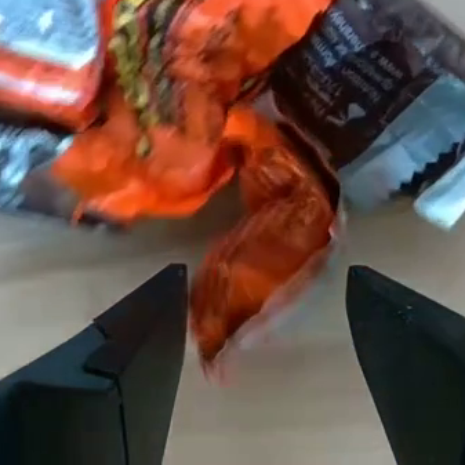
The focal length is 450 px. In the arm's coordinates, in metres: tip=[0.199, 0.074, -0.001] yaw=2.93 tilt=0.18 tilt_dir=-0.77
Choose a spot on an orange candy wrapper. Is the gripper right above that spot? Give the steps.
Orange candy wrapper: pixel (260, 250)
Where the gripper would land: (281, 290)
Offset right in the picture ~ -0.005 m
Offset up in the picture ~ 0.012 m
Picture right, in the arm's axes = (cos(yaw), sin(yaw)) = (cos(2.93), sin(2.93)) = (-0.978, 0.210)
Picture up, in the arm's axes = (-sin(yaw), cos(yaw)) = (-0.210, -0.978)
Move = offset right * picture right + offset up * picture up = -0.005 * (-0.978, 0.210) + 0.012 * (-0.210, -0.978) = (0.002, -0.013) m
New position = tip + move = (0.199, 0.074) + (0.002, -0.013) = (0.201, 0.061) m
Distance to move = sqrt(0.002**2 + (-0.013)**2) = 0.013 m
Lined up (within 0.02 m)? 0.013 < 0.02, so yes
